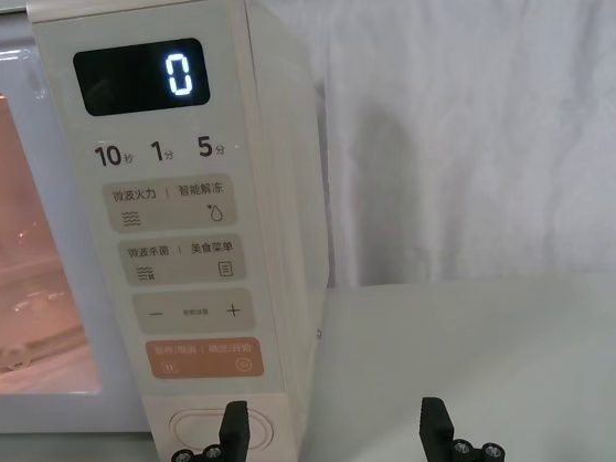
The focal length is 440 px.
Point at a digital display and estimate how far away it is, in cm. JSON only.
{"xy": [141, 77], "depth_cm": 16.9}
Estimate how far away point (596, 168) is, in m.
0.50
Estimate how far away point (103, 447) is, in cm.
29.0
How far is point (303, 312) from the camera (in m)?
0.28
